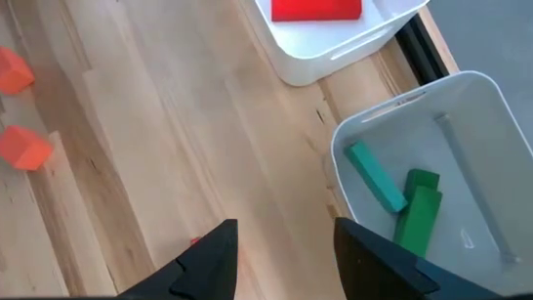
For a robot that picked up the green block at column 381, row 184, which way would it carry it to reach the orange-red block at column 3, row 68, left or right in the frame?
left

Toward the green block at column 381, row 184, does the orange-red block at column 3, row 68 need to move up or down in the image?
down

